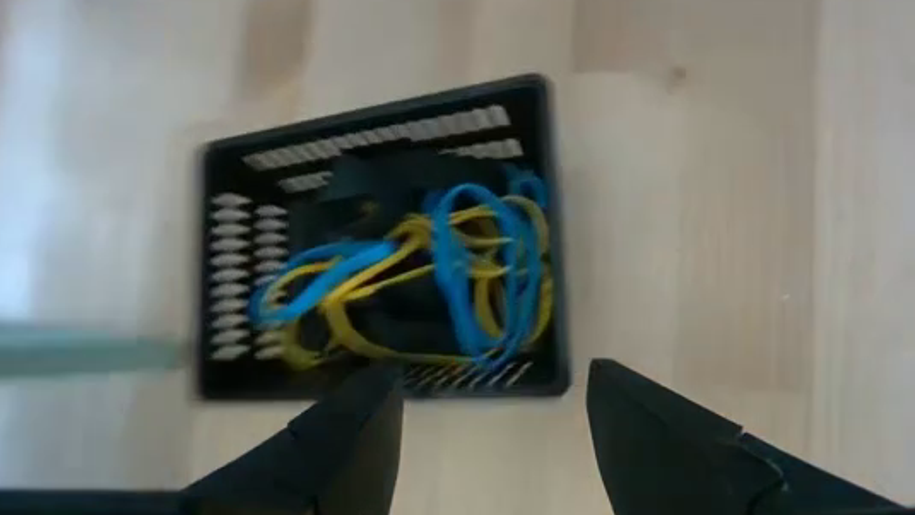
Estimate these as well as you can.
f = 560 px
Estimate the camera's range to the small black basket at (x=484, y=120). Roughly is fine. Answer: 0.21 m
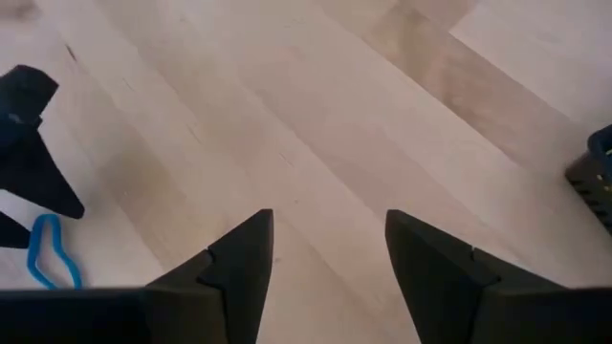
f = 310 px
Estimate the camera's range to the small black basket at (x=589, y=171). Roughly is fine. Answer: 0.18 m
